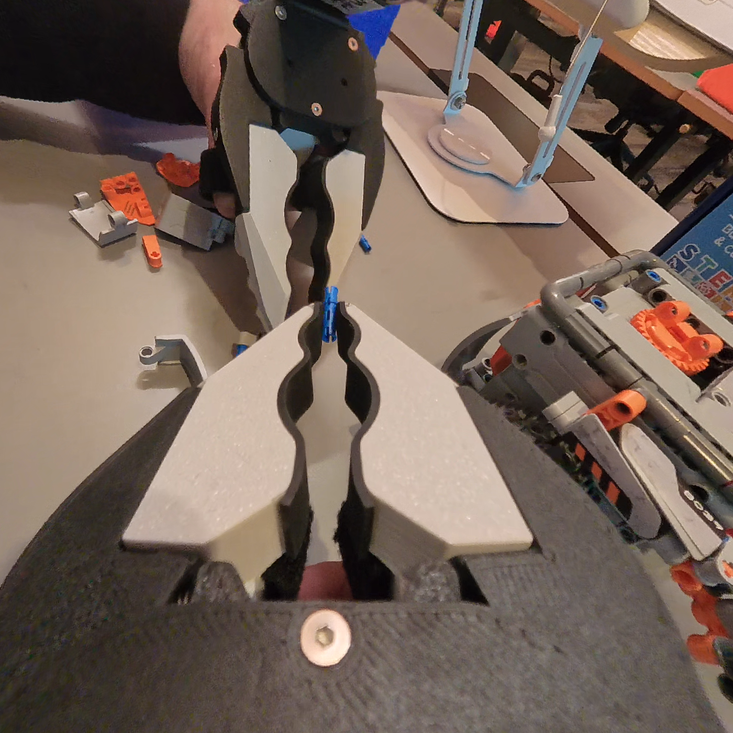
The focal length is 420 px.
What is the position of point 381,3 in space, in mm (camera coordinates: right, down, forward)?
(5, -155, 174)

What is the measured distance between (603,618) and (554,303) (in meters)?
0.12

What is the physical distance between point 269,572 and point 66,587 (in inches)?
5.33

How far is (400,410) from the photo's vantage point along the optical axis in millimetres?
90

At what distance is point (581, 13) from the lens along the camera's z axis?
29.2cm

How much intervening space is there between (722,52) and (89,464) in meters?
0.40

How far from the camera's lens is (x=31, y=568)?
5.7cm

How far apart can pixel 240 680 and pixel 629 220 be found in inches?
22.72

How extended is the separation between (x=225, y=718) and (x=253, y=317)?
0.739 feet

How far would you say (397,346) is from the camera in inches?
4.33

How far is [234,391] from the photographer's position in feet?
0.30

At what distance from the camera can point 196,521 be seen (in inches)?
2.57

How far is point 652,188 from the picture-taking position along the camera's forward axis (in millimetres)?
2374

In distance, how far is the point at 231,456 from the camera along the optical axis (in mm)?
76

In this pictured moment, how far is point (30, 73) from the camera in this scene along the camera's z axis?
9.31 inches

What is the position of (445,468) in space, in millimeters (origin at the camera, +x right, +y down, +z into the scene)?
(13, 18, 78)

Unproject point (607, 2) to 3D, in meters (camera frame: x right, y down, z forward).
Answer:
(0.149, -0.229, 0.270)

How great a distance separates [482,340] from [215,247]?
0.601 feet
